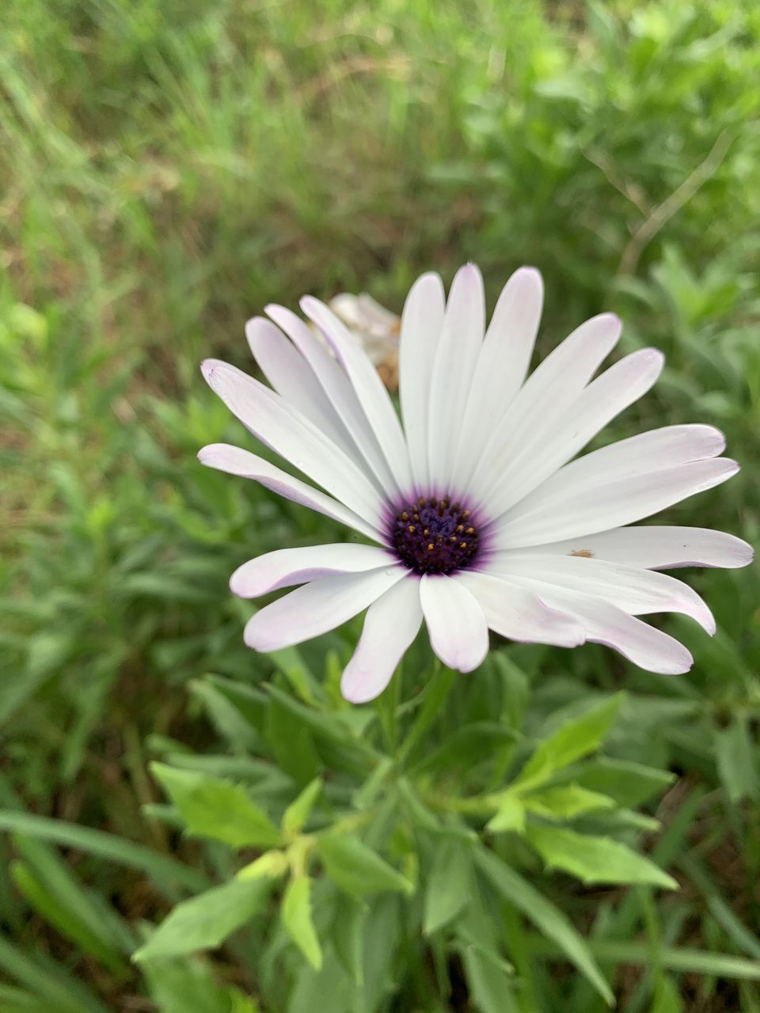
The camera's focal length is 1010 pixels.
Q1. In the real world, how long is the white petal at pixel 605,503?
A1. About 2.7 cm.

Q2. width of the white petal at pixel 605,503?
A2. About 0.6 cm.

Q3. The purple flower center at pixel 434,536 width?
A3. About 1.1 cm.

Q4. Give me the range from the camera to the green leaf at pixel 545,917.
A4. About 13.2 cm.

